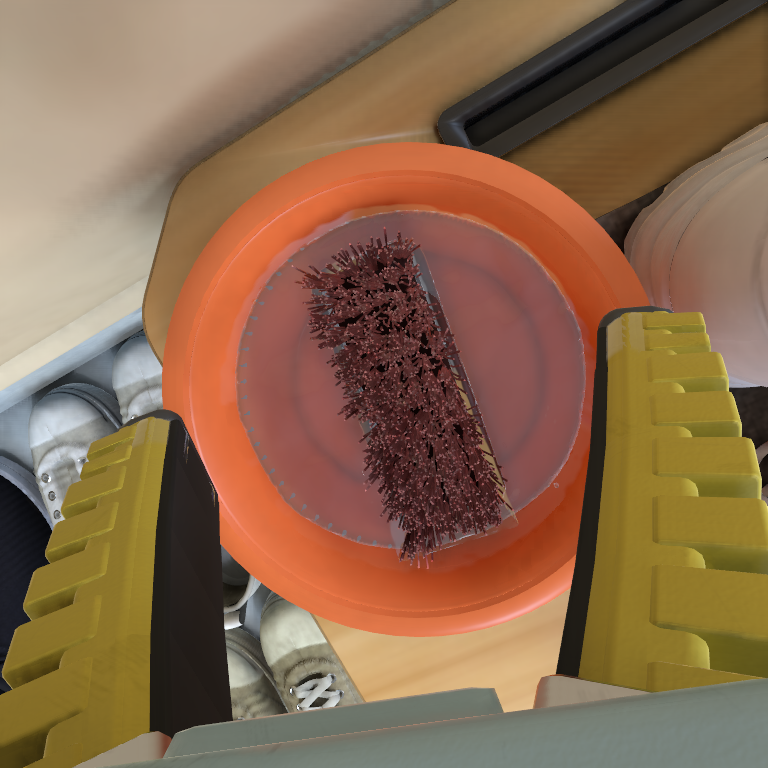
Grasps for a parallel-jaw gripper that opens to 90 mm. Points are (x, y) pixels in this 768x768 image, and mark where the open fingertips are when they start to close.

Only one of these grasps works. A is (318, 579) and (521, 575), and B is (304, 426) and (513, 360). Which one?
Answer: B

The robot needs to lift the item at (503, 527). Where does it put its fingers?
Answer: [[319, 428], [499, 364]]

